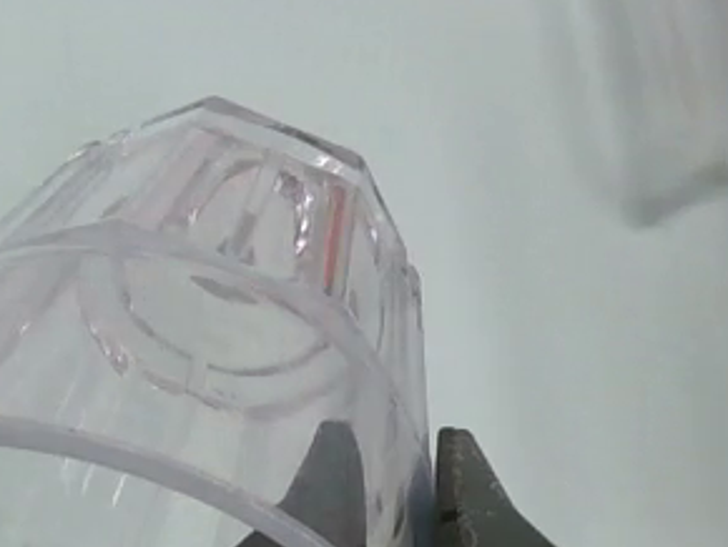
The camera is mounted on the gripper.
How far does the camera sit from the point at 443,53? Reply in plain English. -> Somewhere near 19.0 in.
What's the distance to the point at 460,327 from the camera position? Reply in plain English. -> Somewhere near 17.7 in.
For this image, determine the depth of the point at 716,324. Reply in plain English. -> I'd estimate 19.0 in.
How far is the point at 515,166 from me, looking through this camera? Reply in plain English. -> 18.8 in or so.
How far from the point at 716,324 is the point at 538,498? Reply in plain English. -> approx 5.2 in
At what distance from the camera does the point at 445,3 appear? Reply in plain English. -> It's about 19.3 in away.
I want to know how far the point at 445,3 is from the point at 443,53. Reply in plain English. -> My estimate is 1.1 in.
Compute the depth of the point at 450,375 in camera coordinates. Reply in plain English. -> Maybe 17.4 in.
